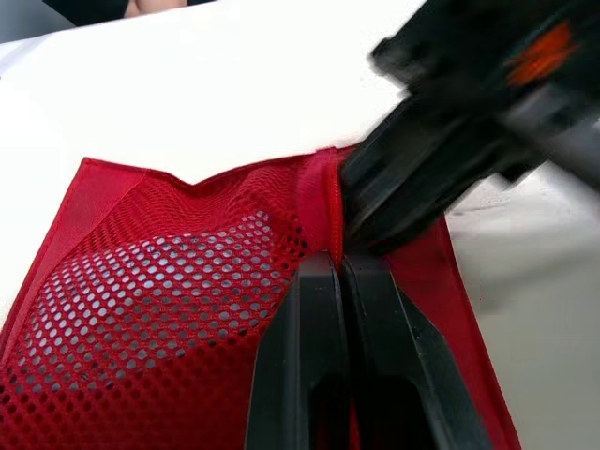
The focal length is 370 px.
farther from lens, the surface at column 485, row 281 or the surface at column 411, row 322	the surface at column 485, row 281
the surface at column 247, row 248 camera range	12.5 centimetres
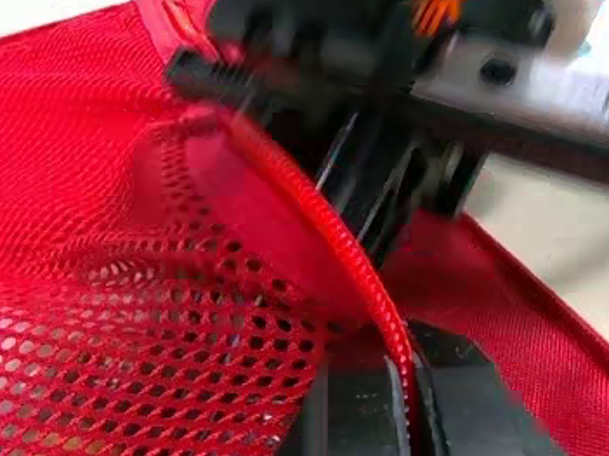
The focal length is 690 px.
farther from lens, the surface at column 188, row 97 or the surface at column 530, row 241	the surface at column 530, row 241
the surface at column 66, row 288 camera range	14.3 centimetres
